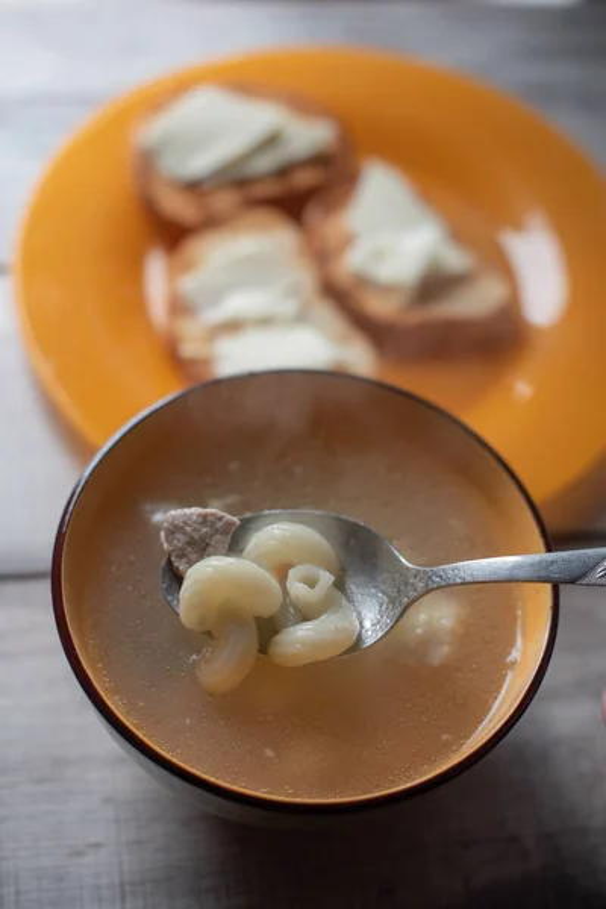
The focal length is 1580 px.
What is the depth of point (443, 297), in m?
0.637
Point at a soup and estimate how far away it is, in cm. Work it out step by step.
Location: (331, 697)
Edges: (90, 479), (503, 697)
Span in pixels = √((503 - 90)² + (697 - 479)²) = 467 px
True span ≈ 12.9 cm
Depth = focal length · true span / span in pixels = 1580 · 12.9 / 467 = 43.6 cm
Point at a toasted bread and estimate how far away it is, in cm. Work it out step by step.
Location: (208, 337)
Edges: (167, 281), (371, 346)
Span in pixels = √((371 - 167)² + (346 - 281)²) = 214 px
True span ≈ 8.4 cm
Depth = focal length · true span / span in pixels = 1580 · 8.4 / 214 = 62.0 cm
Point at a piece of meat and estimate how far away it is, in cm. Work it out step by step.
Location: (196, 535)
Edges: (164, 549), (237, 518)
Span in pixels = √((237 - 164)² + (549 - 518)²) = 79 px
True span ≈ 2.1 cm
Depth = focal length · true span / span in pixels = 1580 · 2.1 / 79 = 42.0 cm
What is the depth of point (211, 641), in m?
0.425
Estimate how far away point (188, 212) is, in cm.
63.8
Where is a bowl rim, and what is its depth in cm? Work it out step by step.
Location: (234, 791)
Edges: (52, 591), (543, 677)
Span in pixels = √((543 - 52)² + (677 - 591)²) = 498 px
True span ≈ 12.2 cm
Depth = focal length · true span / span in pixels = 1580 · 12.2 / 498 = 38.7 cm
